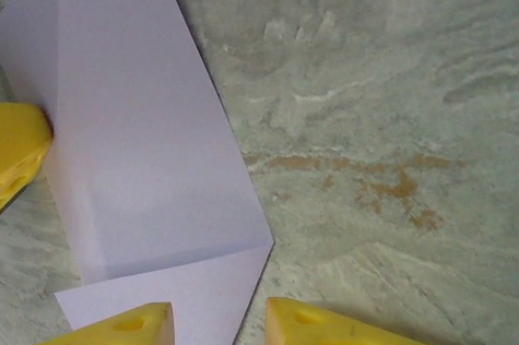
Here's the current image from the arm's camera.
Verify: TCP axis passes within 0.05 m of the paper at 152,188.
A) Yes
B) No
A) Yes
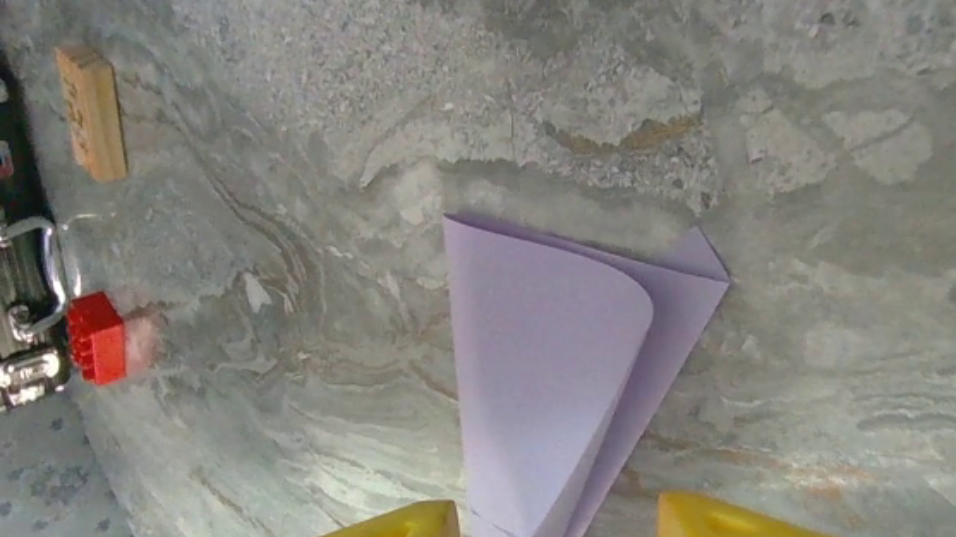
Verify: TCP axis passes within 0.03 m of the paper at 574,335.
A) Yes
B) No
A) Yes
